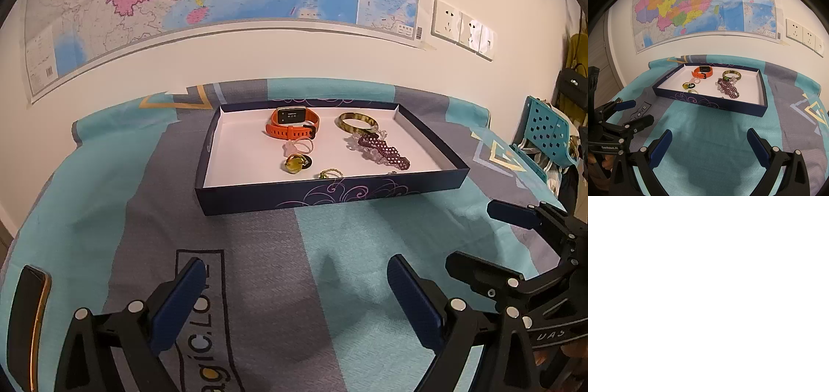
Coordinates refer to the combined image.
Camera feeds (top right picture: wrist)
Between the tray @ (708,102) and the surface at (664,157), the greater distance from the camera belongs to the tray @ (708,102).
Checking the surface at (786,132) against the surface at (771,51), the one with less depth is the surface at (786,132).
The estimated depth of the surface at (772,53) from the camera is 267 mm.
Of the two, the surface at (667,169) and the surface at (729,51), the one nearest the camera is the surface at (667,169).
